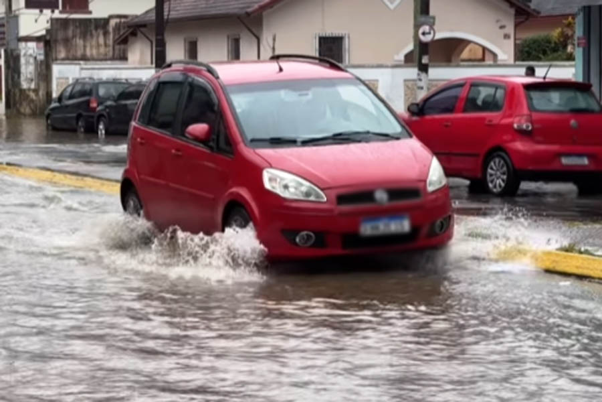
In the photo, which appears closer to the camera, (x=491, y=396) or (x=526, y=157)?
(x=491, y=396)

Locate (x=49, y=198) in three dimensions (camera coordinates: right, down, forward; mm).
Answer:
(-3169, -30, 17234)

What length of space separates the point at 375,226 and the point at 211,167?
1643 mm

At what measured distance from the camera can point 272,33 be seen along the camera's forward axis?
39750 millimetres

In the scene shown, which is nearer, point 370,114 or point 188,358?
point 188,358

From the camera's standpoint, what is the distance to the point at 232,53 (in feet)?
137

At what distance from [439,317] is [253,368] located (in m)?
1.90

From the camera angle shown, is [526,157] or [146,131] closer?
[146,131]

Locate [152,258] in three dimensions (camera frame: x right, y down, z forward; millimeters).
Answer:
(-1277, 499, 11773)

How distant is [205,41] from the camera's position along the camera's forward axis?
142 feet

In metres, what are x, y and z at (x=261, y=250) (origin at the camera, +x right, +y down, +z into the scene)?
(-0.30, 0.38, 10.50)

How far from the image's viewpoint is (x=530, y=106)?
55.7 ft

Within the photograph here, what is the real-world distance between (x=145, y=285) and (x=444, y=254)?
2539 mm

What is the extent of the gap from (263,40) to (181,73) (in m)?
27.5

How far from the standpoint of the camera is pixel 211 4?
42625 mm

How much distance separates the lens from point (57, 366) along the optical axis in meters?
7.64

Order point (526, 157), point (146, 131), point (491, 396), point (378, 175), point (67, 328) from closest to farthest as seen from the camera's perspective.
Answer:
1. point (491, 396)
2. point (67, 328)
3. point (378, 175)
4. point (146, 131)
5. point (526, 157)

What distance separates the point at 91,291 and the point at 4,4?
58476 millimetres

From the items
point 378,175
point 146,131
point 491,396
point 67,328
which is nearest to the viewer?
point 491,396

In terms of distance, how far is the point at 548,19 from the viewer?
56344 millimetres

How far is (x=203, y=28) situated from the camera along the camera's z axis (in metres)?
43.3

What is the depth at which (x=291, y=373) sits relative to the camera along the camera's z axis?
7418 millimetres

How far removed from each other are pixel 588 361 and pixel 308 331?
1796 millimetres
